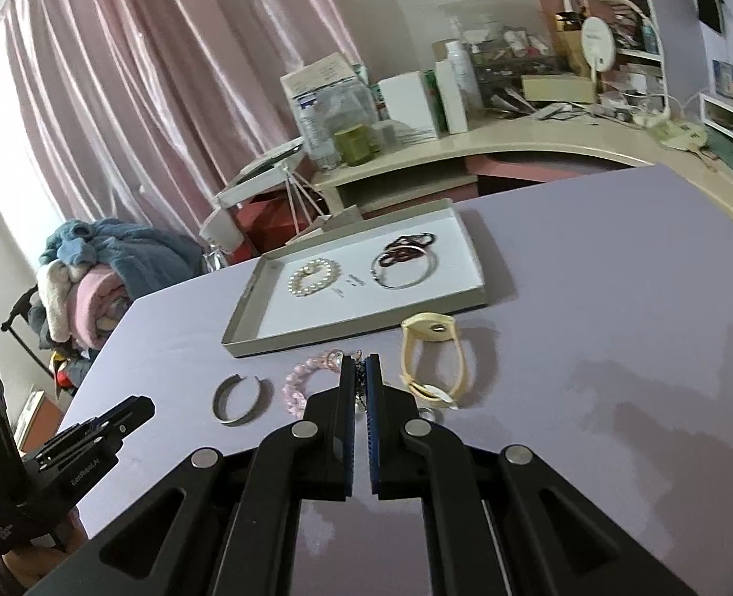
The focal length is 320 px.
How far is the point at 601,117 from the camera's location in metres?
0.576

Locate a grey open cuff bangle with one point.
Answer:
(237,400)

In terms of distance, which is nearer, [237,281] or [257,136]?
[237,281]

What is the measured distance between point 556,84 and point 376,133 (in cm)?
55.1

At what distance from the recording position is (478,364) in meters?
0.256

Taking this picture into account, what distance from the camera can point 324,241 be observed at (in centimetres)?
47.2

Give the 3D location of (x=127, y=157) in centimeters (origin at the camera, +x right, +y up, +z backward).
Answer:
(-100.2, 57.7, -98.4)

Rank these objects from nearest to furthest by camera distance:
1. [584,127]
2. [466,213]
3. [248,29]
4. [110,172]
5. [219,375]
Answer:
[219,375] → [466,213] → [584,127] → [248,29] → [110,172]

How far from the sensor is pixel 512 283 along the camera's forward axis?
306 mm

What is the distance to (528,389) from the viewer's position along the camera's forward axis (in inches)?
8.73

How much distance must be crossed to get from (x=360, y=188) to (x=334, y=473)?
2.730 feet

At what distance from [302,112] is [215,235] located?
1.353 feet

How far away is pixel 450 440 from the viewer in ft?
0.246

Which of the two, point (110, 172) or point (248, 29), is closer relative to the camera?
point (248, 29)

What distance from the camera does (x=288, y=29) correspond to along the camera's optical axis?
781 mm

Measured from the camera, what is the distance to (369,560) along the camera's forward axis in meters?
0.166

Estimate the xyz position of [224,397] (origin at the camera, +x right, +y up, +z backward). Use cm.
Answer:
(-15.9, -11.3, -32.7)

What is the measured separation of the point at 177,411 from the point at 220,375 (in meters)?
0.077
